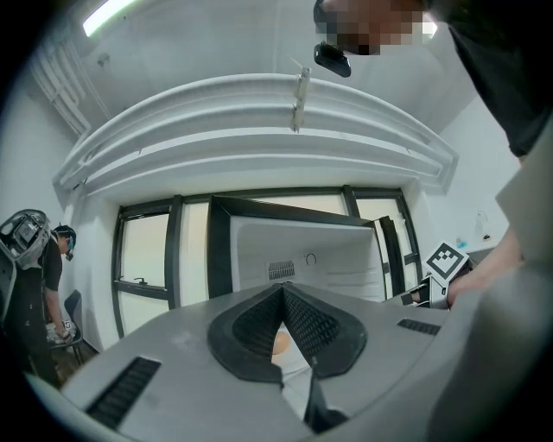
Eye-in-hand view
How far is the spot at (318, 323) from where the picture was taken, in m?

0.066 meters

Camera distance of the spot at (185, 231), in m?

1.043 meters

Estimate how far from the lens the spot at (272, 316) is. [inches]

3.6 inches

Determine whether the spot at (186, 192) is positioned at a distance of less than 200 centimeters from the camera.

yes

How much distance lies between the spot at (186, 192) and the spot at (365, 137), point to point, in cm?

170.1 centimeters

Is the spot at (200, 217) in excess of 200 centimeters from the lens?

no

